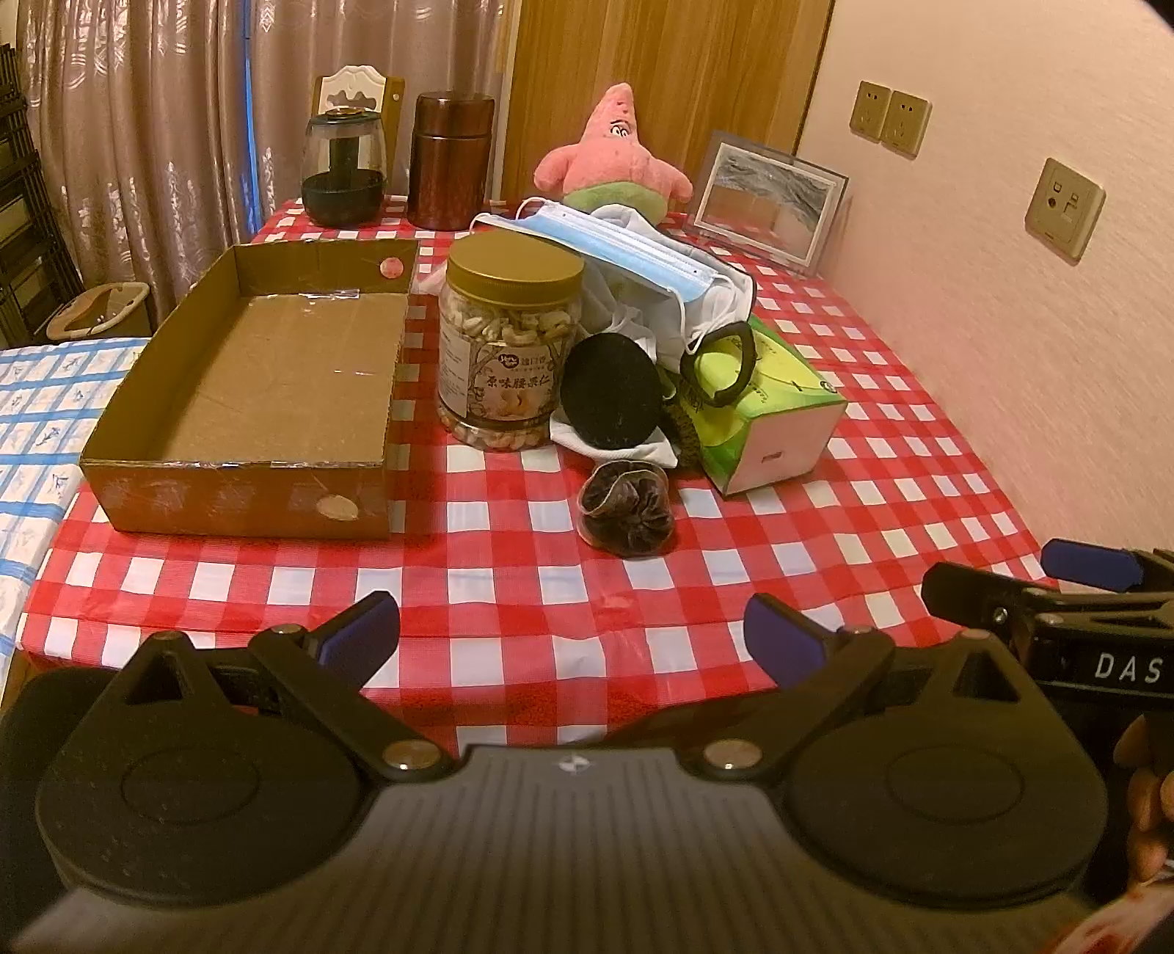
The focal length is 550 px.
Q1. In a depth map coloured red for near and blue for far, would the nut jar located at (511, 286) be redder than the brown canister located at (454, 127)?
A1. yes

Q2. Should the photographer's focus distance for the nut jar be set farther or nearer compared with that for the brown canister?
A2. nearer

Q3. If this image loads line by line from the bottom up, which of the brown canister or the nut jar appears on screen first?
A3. the nut jar

